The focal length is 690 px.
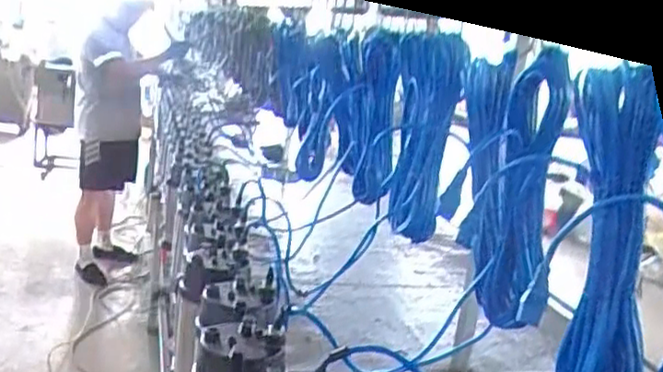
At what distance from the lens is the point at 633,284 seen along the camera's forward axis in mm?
714

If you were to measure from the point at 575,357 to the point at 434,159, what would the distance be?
517 mm

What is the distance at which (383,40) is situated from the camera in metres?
1.489

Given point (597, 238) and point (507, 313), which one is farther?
point (507, 313)

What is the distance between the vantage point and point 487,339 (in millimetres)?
1513

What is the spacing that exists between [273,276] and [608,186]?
0.535 meters

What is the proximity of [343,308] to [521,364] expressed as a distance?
443 millimetres

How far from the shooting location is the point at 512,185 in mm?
886

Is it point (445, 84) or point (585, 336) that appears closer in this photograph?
point (585, 336)

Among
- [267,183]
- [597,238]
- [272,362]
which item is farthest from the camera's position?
[267,183]

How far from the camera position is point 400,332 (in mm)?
1584

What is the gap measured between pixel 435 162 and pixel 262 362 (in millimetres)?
506

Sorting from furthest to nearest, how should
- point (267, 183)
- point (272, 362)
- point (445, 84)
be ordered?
point (267, 183)
point (445, 84)
point (272, 362)

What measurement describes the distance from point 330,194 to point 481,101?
3.147 ft

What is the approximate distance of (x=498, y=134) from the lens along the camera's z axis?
88.7 cm

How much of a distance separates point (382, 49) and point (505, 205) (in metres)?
0.643

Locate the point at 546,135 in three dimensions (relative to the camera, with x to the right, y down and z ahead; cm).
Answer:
(26.6, -6.2, 85.6)

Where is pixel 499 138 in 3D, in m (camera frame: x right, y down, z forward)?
(0.214, -0.061, 0.885)

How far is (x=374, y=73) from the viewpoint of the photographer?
1.505 metres

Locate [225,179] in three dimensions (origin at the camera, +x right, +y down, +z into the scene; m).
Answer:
(-0.246, -0.016, 1.603)

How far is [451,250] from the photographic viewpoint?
2.158 m

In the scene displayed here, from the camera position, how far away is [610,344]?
72.3 centimetres

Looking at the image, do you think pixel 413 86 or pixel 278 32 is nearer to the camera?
pixel 413 86
